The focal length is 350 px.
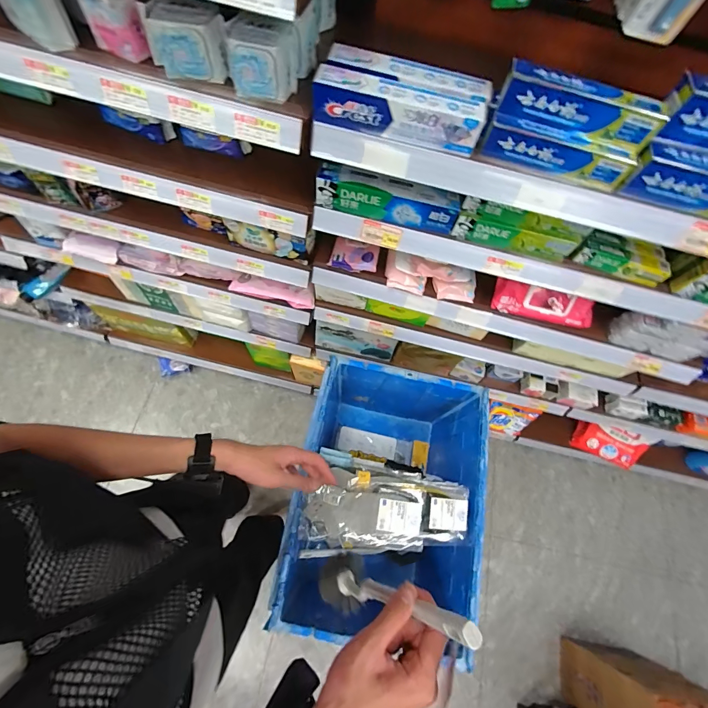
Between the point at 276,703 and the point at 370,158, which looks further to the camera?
the point at 370,158

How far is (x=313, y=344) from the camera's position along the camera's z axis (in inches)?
46.67

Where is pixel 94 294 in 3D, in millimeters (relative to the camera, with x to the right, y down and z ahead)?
(-864, -198, 1169)

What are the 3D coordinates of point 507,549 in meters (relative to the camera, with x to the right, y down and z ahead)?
(0.639, 0.816, 1.462)

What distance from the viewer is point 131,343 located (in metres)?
1.451

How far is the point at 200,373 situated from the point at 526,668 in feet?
5.750

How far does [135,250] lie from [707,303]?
1.238m

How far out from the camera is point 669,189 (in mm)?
451

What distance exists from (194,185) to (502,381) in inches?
41.06

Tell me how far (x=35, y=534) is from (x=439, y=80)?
24.33 inches

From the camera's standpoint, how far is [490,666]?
132.2cm

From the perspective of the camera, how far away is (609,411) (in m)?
1.159

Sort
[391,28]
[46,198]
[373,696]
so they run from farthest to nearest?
[46,198]
[391,28]
[373,696]

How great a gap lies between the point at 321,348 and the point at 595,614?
149.7 cm

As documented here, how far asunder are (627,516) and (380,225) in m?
1.754

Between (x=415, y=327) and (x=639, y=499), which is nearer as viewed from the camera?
(x=415, y=327)

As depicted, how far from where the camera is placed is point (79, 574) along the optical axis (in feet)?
0.899

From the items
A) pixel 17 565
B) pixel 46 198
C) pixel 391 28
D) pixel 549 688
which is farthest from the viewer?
pixel 549 688

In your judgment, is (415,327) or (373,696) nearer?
(373,696)

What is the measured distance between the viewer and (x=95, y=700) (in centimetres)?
22.3

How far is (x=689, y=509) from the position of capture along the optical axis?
61.42 inches

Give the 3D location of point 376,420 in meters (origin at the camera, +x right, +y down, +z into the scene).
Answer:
(0.077, 0.223, 1.183)

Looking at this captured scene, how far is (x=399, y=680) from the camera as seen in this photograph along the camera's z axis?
0.306 metres
